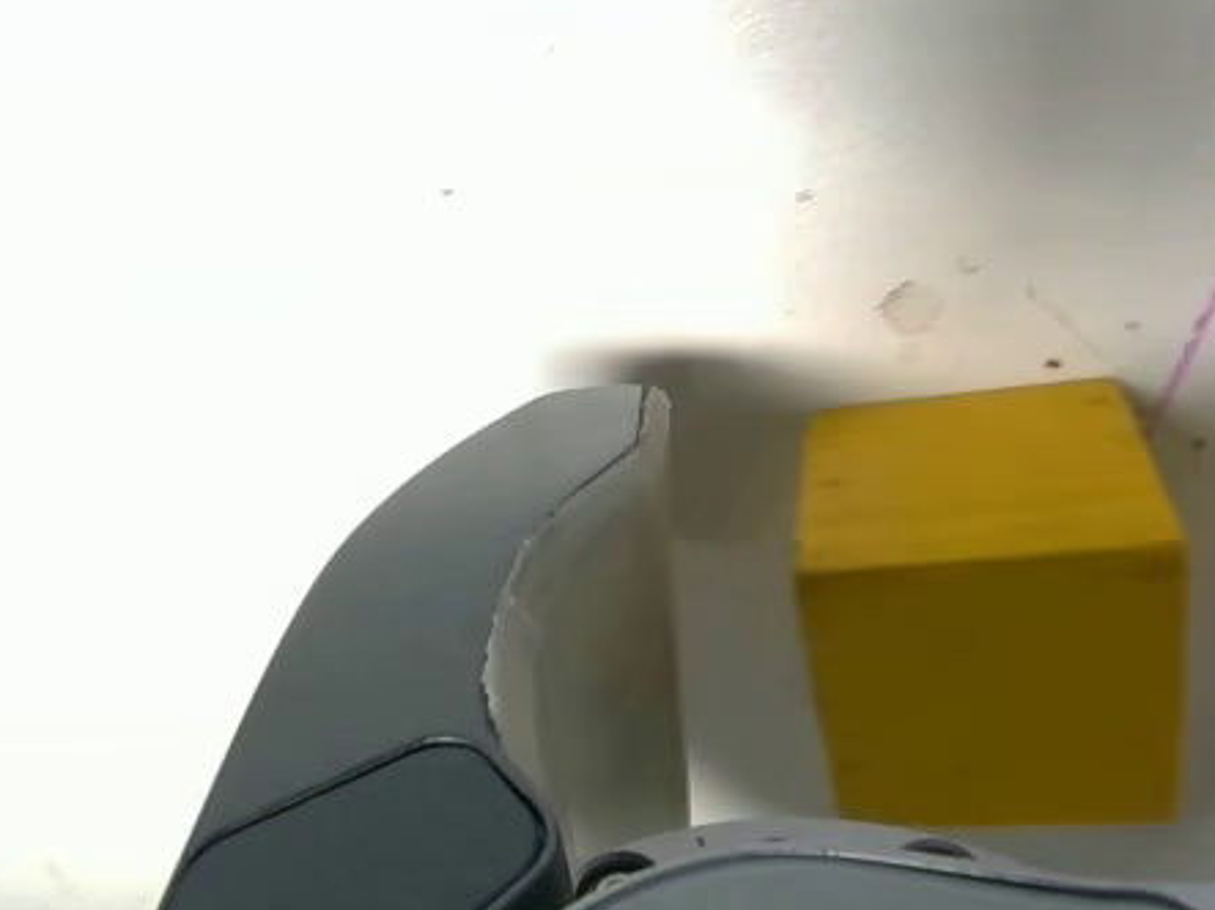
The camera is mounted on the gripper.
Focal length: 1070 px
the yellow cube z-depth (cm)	11.2
